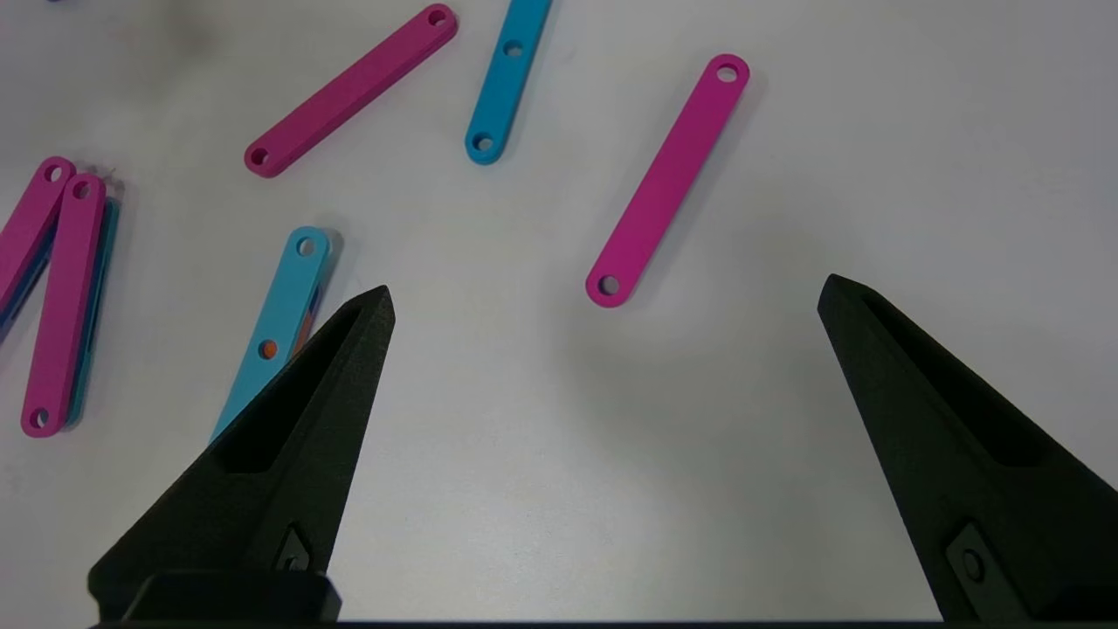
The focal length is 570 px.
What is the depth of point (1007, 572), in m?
0.070
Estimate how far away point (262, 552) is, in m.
0.069
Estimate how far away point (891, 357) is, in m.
0.095
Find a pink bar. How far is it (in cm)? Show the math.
Location: (668, 179)
Opposite edges: (598, 305), (737, 56)
Apparent size = √((737 − 598)² + (305 − 56)²) = 285 px
Actual size ≈ 13.0 cm
Depth = focal length × actual size / apparent size = 570 × 13.0 / 285 = 26.0 cm
